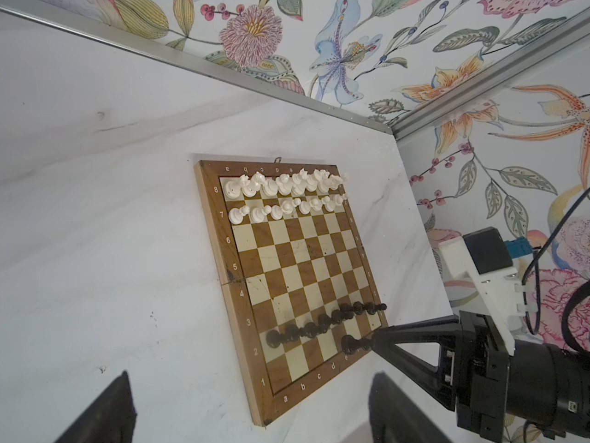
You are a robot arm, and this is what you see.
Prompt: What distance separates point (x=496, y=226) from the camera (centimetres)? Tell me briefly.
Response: That's 66.7 centimetres.

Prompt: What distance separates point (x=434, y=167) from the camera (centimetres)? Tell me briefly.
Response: That's 74.0 centimetres.

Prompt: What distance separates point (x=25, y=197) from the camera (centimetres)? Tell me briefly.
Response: That's 20.4 centimetres.

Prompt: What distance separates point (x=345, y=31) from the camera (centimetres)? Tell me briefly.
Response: That's 46.6 centimetres.

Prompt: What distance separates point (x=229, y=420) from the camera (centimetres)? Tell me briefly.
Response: That's 26.8 centimetres.

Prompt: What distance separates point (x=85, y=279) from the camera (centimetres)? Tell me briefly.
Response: That's 21.8 centimetres.

